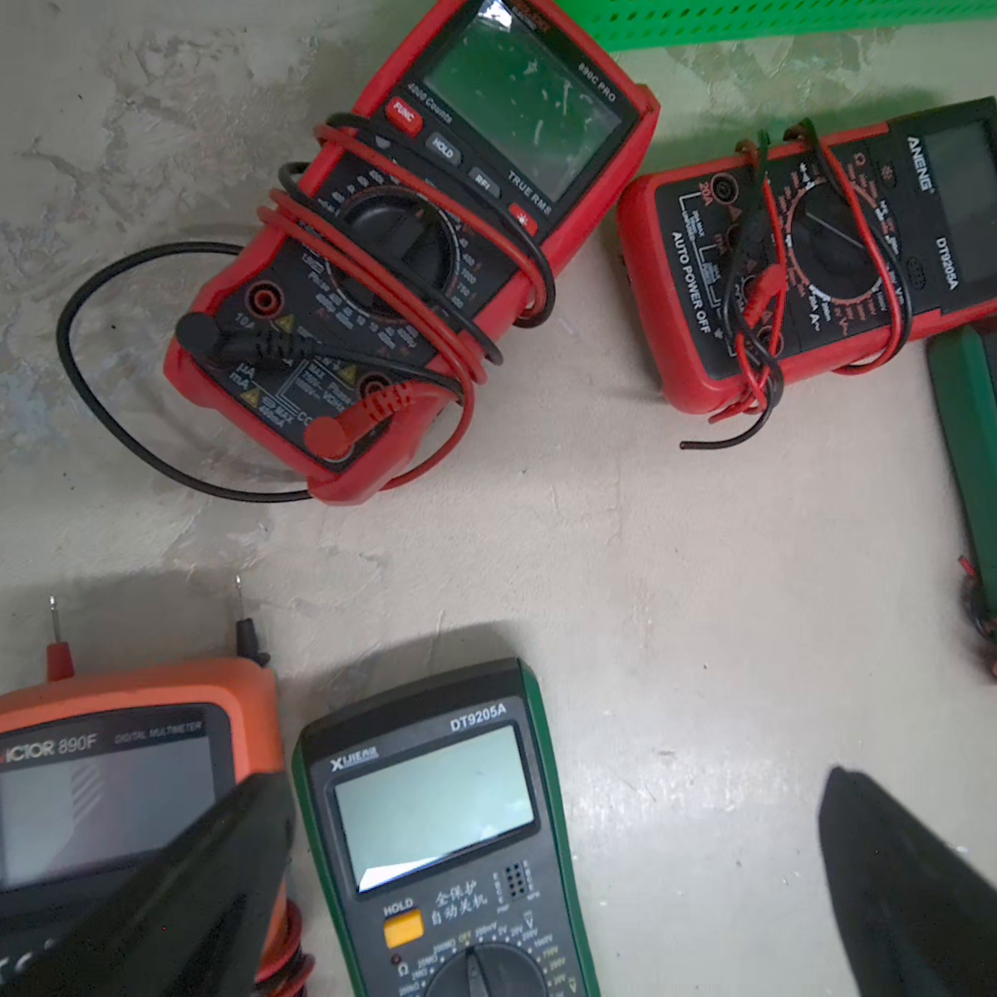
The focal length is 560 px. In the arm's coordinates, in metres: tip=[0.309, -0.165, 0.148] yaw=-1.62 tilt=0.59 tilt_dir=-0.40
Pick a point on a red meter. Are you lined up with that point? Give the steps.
Red meter: pixel (477, 164)
Spot straight below the gripper: (490, 653)
Gap right in the image ≈ -0.008 m
Gap up in the image ≈ 0.151 m
Image right, in the arm's axes = (cos(yaw), sin(yaw)) = (cos(-1.62), sin(-1.62)) = (-0.049, -0.999)
Image up, in the arm's axes = (-sin(yaw), cos(yaw)) = (0.999, -0.049)
Move = gap right × image right + gap up × image up = -0.008 × (-0.049, -0.999) + 0.151 × (0.999, -0.049) = (0.151, 0.001) m
Goal = tip + move = (0.309, -0.165) + (0.151, 0.001) = (0.460, -0.164) m
Distance to move = √(0.151² + 0.001²) = 0.151 m
Lined up (within 0.02 m)? 0.151 ≥ 0.02, so no
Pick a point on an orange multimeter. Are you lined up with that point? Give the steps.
Orange multimeter: pixel (89, 763)
Spot straight below the gripper: (490, 653)
Gap right in the image ≈ -0.115 m
Gap up in the image ≈ -0.018 m
Image right, in the arm's axes = (cos(yaw), sin(yaw)) = (cos(-1.62), sin(-1.62)) = (-0.049, -0.999)
Image up, in the arm's axes = (-sin(yaw), cos(yaw)) = (0.999, -0.049)
Move = gap right × image right + gap up × image up = -0.115 × (-0.049, -0.999) + (-0.018) × (0.999, -0.049) = (-0.012, 0.116) m
Goal = tip + move = (0.309, -0.165) + (-0.012, 0.116) = (0.297, -0.049) m
Distance to move = √((-0.012)² + 0.116²) = 0.117 m
Lined up (within 0.02 m)? 0.117 ≥ 0.02, so no
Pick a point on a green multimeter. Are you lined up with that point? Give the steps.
Green multimeter: pixel (427, 773)
Spot straight below the gripper: (490, 653)
Gap right in the image ≈ -0.022 m
Gap up in the image ≈ -0.034 m
Image right, in the arm's axes = (cos(yaw), sin(yaw)) = (cos(-1.62), sin(-1.62)) = (-0.049, -0.999)
Image up, in the arm's axes = (-sin(yaw), cos(yaw)) = (0.999, -0.049)
Move = gap right × image right + gap up × image up = -0.022 × (-0.049, -0.999) + (-0.034) × (0.999, -0.049) = (-0.033, 0.024) m
Goal = tip + move = (0.309, -0.165) + (-0.033, 0.024) = (0.276, -0.141) m
Distance to move = √((-0.033)² + 0.024²) = 0.041 m
Lined up (within 0.02 m)? 0.041 ≥ 0.02, so no
